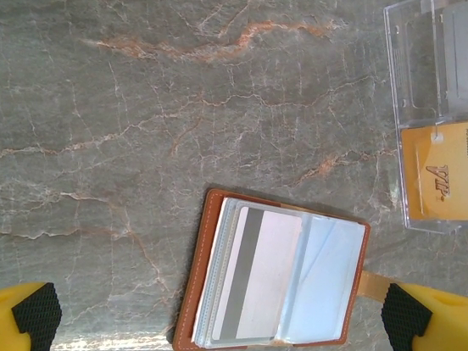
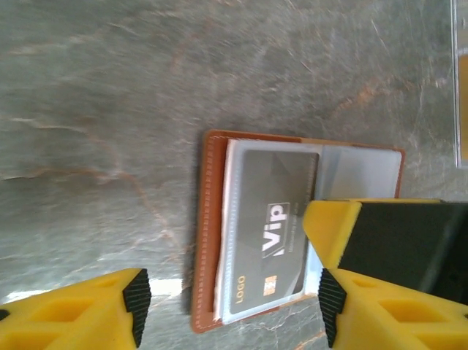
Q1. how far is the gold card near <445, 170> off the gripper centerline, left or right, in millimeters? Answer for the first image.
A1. I need to move sideways to line up with the gold card near <445, 170>, and the move is 191 mm to the right.

